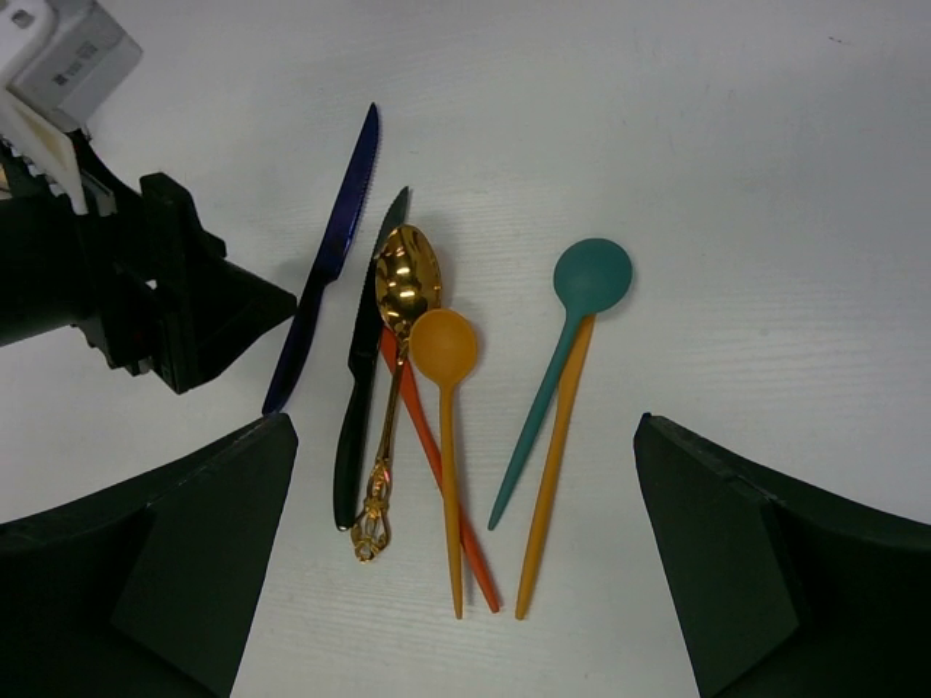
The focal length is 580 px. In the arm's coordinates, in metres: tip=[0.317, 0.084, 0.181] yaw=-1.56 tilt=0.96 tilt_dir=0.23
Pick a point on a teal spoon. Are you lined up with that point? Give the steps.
Teal spoon: at (592, 275)
Going straight down, the gripper lands at: (562, 407)
Gap right in the picture ≈ 0.019 m
Gap up in the picture ≈ 0.071 m
Picture right, in the arm's axes = (cos(yaw), sin(yaw)) = (cos(-1.56), sin(-1.56)) = (0.011, -1.000)
Picture up, in the arm's axes = (-sin(yaw), cos(yaw)) = (1.000, 0.011)
Move = gap right × picture right + gap up × picture up = 0.019 × (0.011, -1.000) + 0.071 × (1.000, 0.011) = (0.071, -0.018) m
New position = tip + move = (0.317, 0.084) + (0.071, -0.018) = (0.388, 0.066) m
Length of the move = √(0.071² + (-0.018)²) = 0.073 m
Lined up (within 0.02 m)? 0.073 ≥ 0.02, so no
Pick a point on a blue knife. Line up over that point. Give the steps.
Blue knife: at (351, 199)
Going straight down, the gripper lands at: (562, 407)
Gap right in the picture ≈ -0.132 m
Gap up in the picture ≈ 0.131 m
Picture right, in the arm's axes = (cos(yaw), sin(yaw)) = (cos(-1.56), sin(-1.56)) = (0.011, -1.000)
Picture up, in the arm's axes = (-sin(yaw), cos(yaw)) = (1.000, 0.011)
Move = gap right × picture right + gap up × picture up = -0.132 × (0.011, -1.000) + 0.131 × (1.000, 0.011) = (0.130, 0.133) m
New position = tip + move = (0.317, 0.084) + (0.130, 0.133) = (0.447, 0.217) m
Length of the move = √(0.130² + 0.133²) = 0.186 m
Lined up already (within 0.02 m)? 0.186 ≥ 0.02, so no
